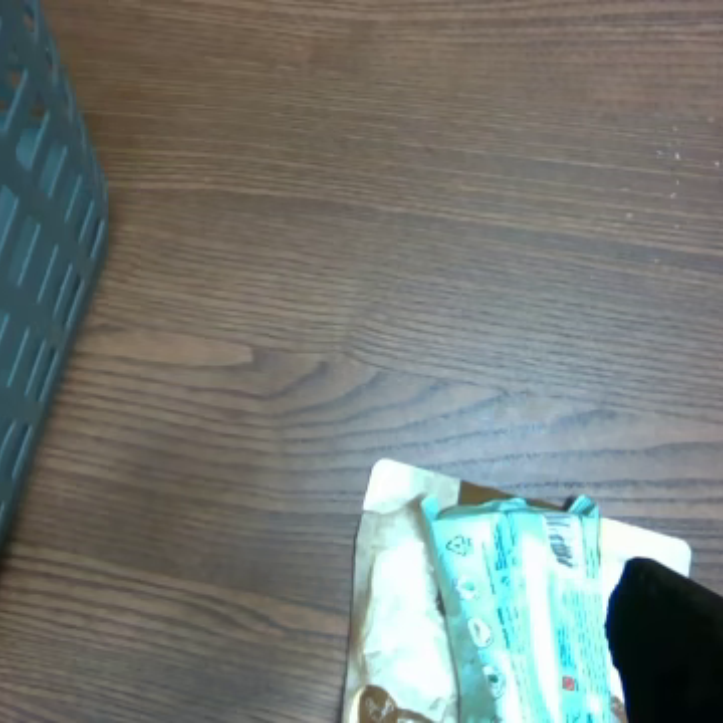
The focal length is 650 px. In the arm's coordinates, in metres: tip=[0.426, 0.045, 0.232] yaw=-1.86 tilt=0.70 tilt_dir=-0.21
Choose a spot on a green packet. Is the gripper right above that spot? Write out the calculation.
Green packet: pixel (517, 551)
Where the gripper would land: (297, 545)
Offset right in the image ≈ 0.097 m
Offset up in the image ≈ 0.001 m
Image right, in the arm's axes = (cos(yaw), sin(yaw)) = (cos(-1.86), sin(-1.86)) = (-0.285, -0.958)
Image up, in the arm's axes = (-sin(yaw), cos(yaw)) = (0.958, -0.285)
Move = offset right × image right + offset up × image up = 0.097 × (-0.285, -0.958) + 0.001 × (0.958, -0.285) = (-0.027, -0.093) m
Target = tip + move = (0.426, 0.045) + (-0.027, -0.093) = (0.399, -0.048) m
Distance to move = √((-0.027)² + (-0.093)²) = 0.097 m
Lined up (within 0.02 m)? 0.097 ≥ 0.02, so no
